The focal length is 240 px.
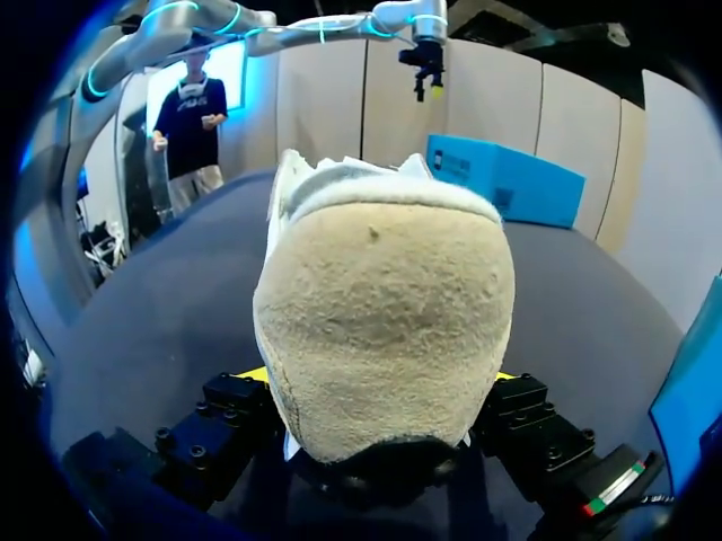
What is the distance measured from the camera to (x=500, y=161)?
0.339 m

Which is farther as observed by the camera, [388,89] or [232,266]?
[388,89]

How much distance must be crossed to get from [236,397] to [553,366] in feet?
0.665

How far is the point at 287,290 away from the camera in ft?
0.177

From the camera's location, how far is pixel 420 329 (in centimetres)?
5.2

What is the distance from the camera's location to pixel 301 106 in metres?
1.400

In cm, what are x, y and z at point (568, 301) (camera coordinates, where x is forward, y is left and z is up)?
(20.6, -21.9, -2.8)

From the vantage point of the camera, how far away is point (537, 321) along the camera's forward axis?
0.593 feet

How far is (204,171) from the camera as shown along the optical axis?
3.529 feet

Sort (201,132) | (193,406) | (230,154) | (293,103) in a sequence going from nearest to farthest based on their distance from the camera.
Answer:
(193,406)
(201,132)
(293,103)
(230,154)

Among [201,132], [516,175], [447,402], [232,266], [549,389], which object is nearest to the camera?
[447,402]

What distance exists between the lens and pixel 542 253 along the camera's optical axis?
0.303 meters

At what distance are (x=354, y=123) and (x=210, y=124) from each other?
993 mm

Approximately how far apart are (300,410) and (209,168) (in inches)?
64.07

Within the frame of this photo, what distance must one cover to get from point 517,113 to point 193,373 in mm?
2252

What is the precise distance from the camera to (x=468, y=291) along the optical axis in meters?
0.052

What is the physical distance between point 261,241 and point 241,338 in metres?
0.162

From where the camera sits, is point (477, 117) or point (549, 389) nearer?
point (549, 389)

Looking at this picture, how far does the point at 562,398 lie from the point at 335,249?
18.1 centimetres

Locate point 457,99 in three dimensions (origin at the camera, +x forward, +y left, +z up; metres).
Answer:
(1.415, -0.641, 1.409)

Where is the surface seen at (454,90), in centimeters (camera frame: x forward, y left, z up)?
(137.6, -61.4, 147.9)

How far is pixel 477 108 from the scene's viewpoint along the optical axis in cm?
141.4

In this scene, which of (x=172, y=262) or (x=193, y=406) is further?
(x=172, y=262)
